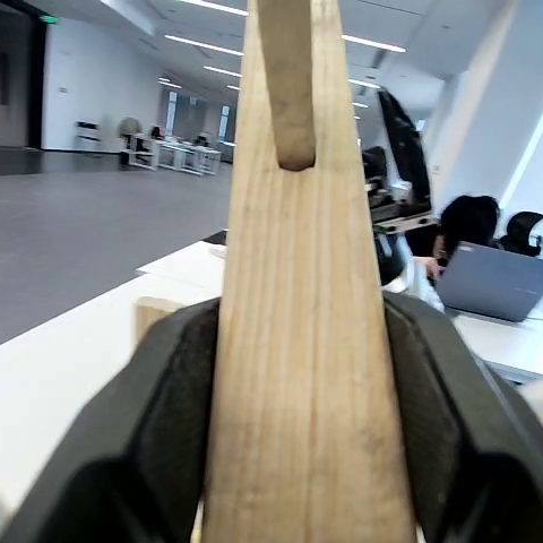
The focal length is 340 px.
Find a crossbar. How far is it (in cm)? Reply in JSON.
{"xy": [287, 80], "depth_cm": 8.4}
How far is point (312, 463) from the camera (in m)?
0.070
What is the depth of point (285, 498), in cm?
6.8
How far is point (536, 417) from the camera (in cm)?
5.5
